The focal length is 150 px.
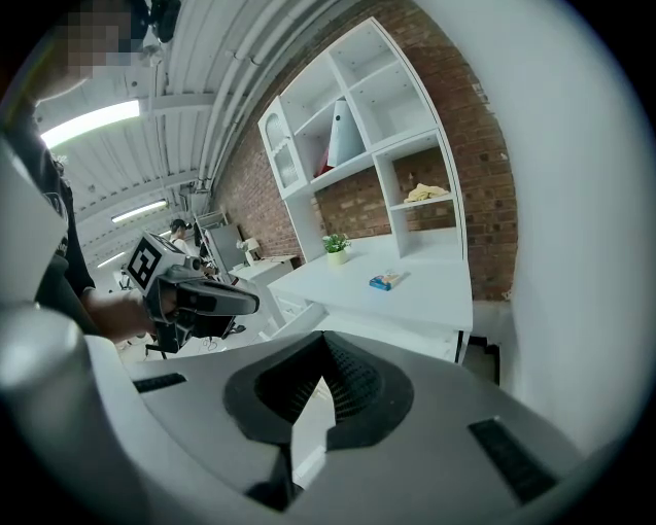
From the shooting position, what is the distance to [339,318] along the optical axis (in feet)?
2.185

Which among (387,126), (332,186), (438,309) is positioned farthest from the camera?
(332,186)

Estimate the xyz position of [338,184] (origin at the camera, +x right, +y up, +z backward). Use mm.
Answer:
(78, 576, -1076)

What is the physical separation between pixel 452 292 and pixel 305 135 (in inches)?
43.20

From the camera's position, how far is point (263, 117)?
0.821 m

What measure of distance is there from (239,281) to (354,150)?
2.127 m

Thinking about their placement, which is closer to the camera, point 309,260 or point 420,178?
point 420,178

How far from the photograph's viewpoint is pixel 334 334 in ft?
0.338

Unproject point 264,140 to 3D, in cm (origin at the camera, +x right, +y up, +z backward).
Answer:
(-47.0, 90.0, -91.6)

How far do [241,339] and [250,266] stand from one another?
0.965m

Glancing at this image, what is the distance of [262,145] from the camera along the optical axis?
142.4 cm

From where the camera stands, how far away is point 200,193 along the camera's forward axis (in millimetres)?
2756

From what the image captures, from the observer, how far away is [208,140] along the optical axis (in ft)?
4.514

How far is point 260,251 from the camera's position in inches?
99.11

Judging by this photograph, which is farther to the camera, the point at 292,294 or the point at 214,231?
the point at 214,231

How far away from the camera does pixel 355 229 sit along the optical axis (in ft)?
3.782

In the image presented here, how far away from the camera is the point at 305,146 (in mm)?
818

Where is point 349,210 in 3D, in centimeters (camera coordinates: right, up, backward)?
(16.2, 38.7, -111.6)

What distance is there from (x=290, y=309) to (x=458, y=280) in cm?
81.2

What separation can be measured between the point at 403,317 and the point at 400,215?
0.520 meters

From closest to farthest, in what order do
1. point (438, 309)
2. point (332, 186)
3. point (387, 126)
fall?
point (438, 309) → point (387, 126) → point (332, 186)

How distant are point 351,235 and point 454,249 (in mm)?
734

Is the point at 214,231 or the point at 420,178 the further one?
the point at 214,231
